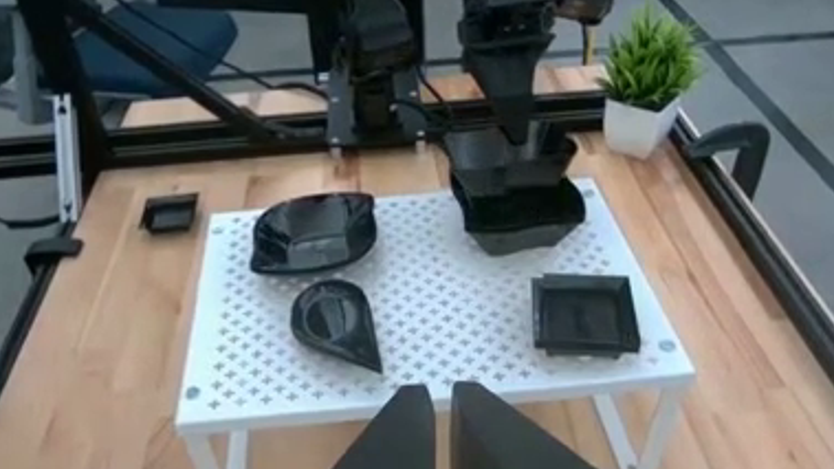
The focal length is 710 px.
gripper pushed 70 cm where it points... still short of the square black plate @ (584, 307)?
no

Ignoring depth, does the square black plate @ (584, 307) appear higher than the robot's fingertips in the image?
yes

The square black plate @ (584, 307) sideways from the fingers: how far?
right: 12.1 cm

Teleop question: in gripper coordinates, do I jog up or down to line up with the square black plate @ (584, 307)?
down

